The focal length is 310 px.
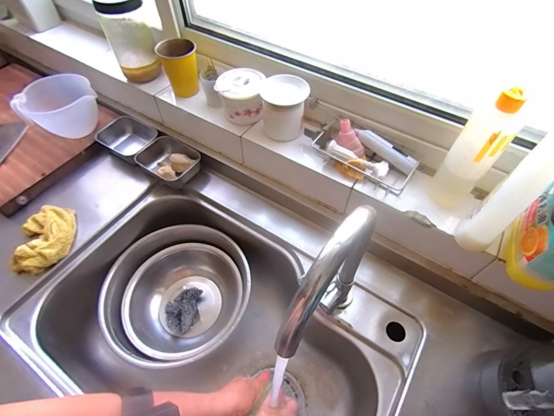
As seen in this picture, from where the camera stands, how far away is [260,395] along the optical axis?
0.502m

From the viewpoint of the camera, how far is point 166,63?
0.654 meters

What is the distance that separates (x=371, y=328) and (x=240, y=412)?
526mm

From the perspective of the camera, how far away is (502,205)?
16.07 inches

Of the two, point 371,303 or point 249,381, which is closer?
point 249,381

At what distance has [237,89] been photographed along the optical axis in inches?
23.93

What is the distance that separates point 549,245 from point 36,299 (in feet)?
2.687

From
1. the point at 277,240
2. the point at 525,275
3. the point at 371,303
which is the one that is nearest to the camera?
the point at 525,275

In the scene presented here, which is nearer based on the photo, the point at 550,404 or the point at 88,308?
the point at 550,404

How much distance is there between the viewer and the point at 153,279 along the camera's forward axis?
0.788m

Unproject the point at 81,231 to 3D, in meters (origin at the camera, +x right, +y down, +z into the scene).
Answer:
(-0.408, 0.050, 0.668)

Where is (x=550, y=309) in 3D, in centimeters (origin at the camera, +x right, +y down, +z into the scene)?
(53.2, 19.6, 59.7)

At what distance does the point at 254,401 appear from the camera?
1.611 ft

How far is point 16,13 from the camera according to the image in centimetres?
92.4

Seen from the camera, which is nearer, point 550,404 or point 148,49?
point 550,404

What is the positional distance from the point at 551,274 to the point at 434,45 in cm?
96.7

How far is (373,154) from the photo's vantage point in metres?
0.605

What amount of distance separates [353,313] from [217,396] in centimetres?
51.6

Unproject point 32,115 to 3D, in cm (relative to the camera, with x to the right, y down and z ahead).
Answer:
(-52.9, -20.1, 69.4)

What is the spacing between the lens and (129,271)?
745 millimetres

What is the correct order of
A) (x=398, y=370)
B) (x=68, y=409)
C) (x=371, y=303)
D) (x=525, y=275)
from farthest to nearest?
1. (x=371, y=303)
2. (x=398, y=370)
3. (x=525, y=275)
4. (x=68, y=409)

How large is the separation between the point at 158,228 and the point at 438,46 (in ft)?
3.596

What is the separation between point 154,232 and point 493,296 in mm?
707
